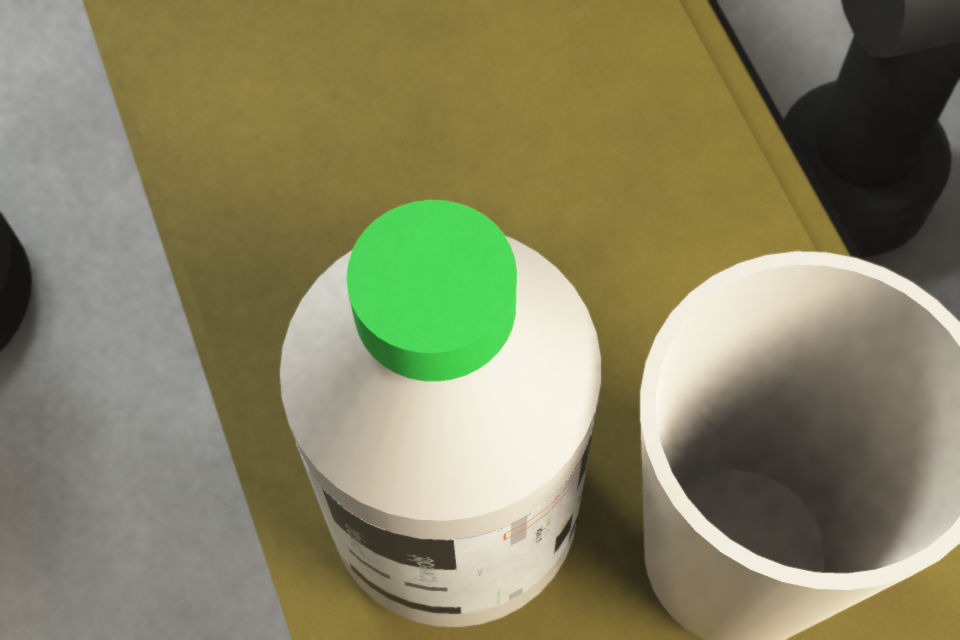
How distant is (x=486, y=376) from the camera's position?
0.847 ft

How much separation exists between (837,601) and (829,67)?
0.394 metres

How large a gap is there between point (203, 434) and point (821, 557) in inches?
10.84

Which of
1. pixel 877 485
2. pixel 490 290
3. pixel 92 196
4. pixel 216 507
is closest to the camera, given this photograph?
pixel 490 290

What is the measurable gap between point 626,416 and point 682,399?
67mm

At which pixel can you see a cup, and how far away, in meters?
(797, 443), 0.347 meters

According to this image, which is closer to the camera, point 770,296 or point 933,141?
point 770,296

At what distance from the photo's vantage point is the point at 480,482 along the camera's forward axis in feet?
0.879

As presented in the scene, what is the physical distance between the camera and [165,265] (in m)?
0.583

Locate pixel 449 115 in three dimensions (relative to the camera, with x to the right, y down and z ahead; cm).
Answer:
(-0.9, -6.1, 42.0)

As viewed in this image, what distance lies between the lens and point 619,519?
367 millimetres

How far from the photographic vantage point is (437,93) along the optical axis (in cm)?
42.3

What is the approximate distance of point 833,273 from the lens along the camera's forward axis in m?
0.285

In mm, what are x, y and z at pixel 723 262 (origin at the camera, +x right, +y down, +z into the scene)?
(69, -16, 398)

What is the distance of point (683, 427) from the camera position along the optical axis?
0.329 m

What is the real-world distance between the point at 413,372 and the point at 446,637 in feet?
0.414

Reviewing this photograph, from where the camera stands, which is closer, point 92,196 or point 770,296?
point 770,296

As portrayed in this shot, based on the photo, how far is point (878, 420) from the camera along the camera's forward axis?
0.314 meters
